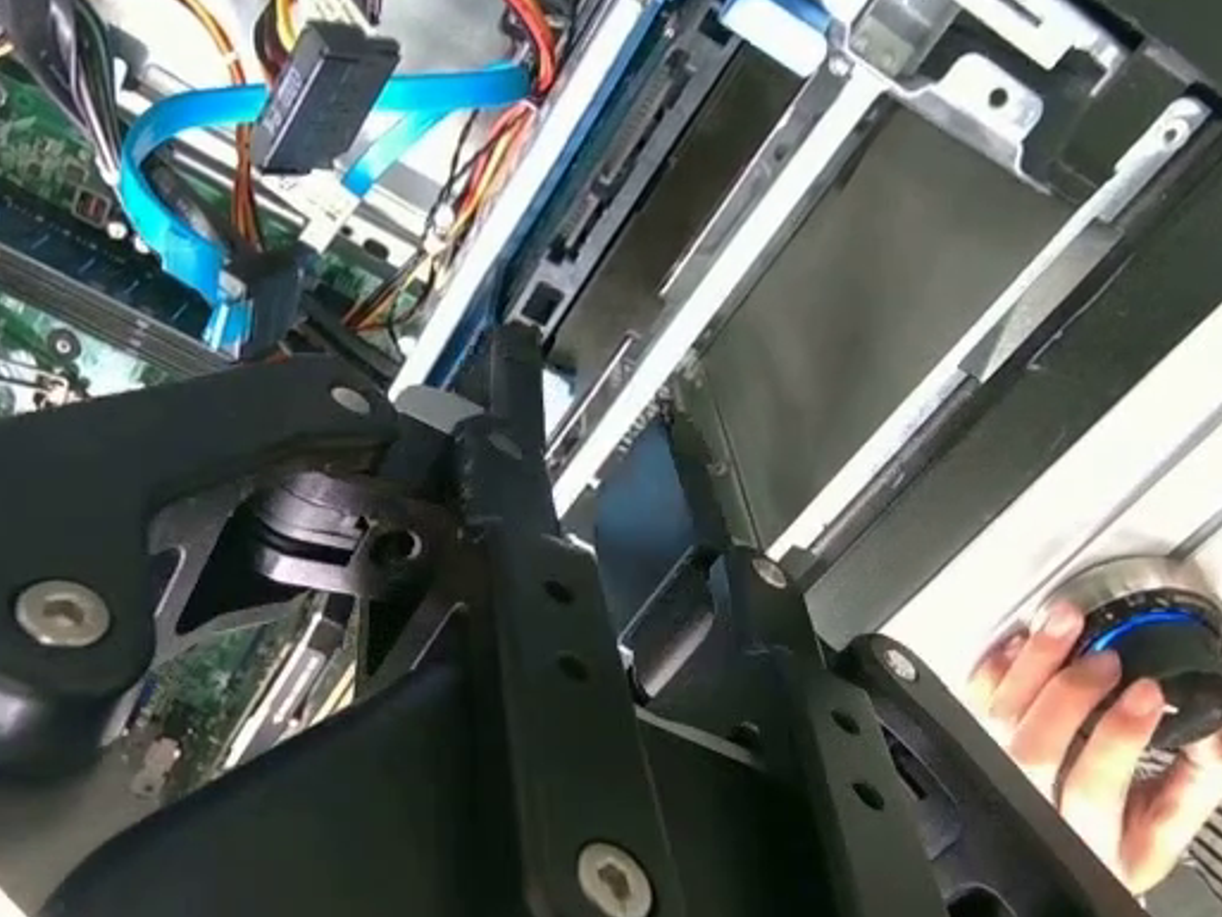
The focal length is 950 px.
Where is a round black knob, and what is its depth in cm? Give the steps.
Pixel: (1149, 608)
Edges: (1115, 562), (1202, 735)
Size in pixels = sqrt((1202 - 1115)^2 + (735 - 562)^2) = 194 px
True size ≈ 7.2 cm
Distance = focal length * true size / size in pixels = 950 * 7.2 / 194 = 35.3 cm
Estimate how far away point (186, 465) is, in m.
0.086
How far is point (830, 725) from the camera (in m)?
0.091
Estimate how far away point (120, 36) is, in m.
0.291
